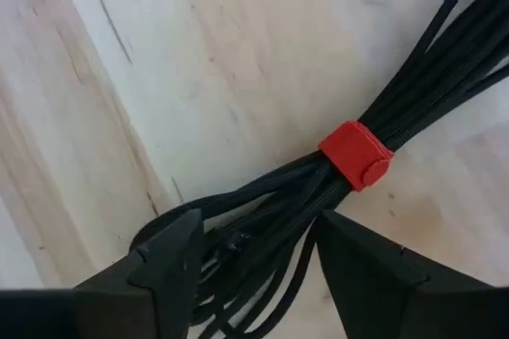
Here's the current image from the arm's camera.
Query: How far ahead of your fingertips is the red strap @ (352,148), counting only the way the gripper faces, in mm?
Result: Approx. 8 mm.
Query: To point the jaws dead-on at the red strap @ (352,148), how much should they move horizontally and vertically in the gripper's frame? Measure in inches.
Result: It's 1.1 in right and 1.0 in up.
